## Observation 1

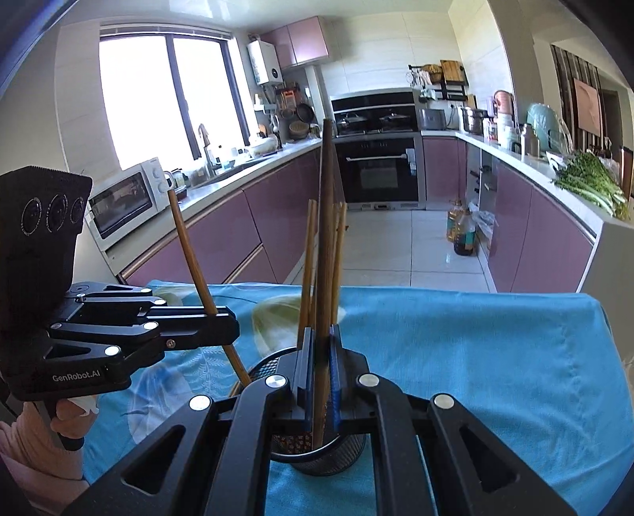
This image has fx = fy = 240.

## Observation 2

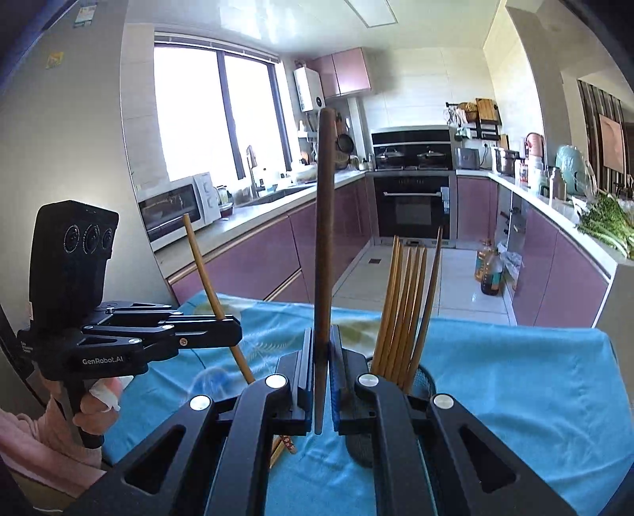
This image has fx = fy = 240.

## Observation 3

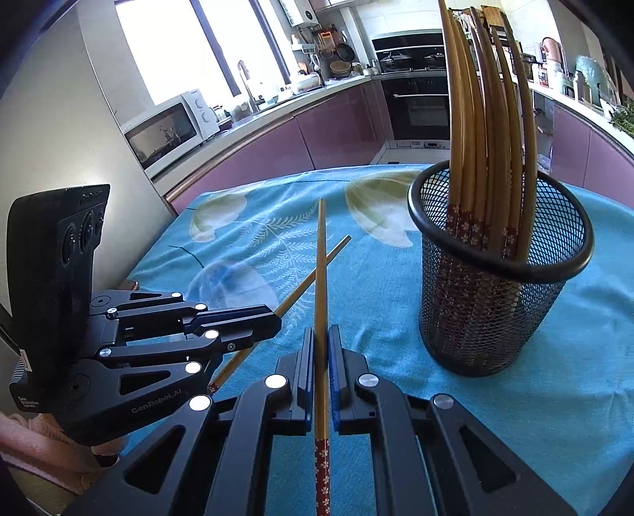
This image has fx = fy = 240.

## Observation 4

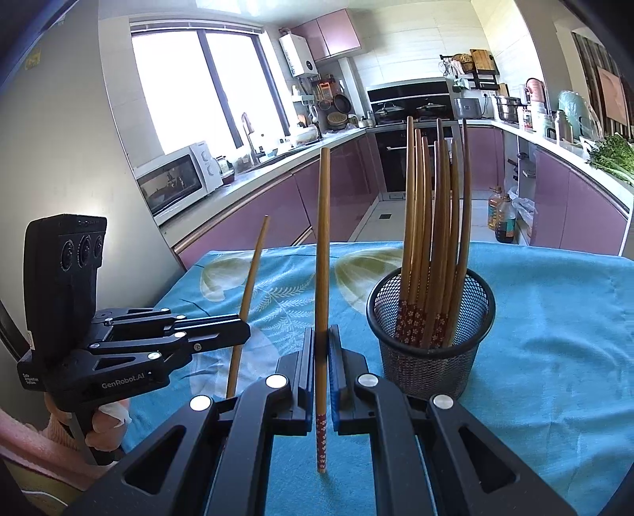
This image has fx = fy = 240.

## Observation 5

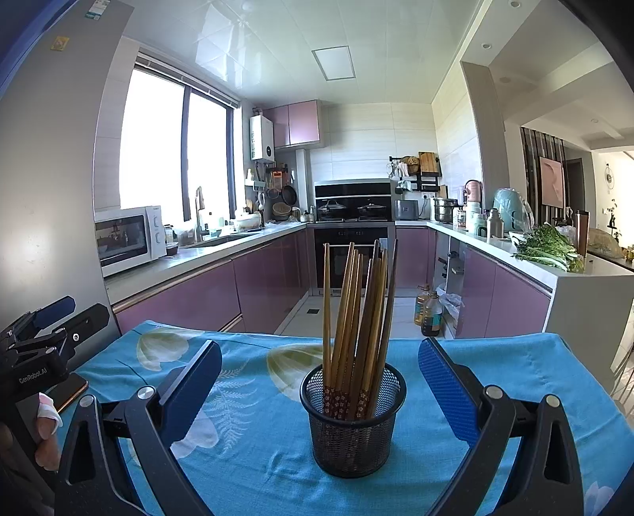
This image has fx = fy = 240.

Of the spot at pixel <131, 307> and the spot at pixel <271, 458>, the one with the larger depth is the spot at pixel <131, 307>.
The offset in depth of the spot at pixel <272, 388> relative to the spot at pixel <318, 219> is -2.38 m.
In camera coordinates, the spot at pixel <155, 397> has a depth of 0.06 m.
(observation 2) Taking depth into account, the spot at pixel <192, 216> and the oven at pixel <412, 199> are 2.02 m apart.
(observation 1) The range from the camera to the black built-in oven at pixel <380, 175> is 2.19 m.
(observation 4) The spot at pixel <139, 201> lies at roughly 0.46 m from the camera.
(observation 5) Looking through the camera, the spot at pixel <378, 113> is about 2.51 m away.
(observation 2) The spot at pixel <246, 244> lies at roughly 0.99 m from the camera.
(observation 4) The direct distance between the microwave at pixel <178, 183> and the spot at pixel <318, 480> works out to 1.04 m.
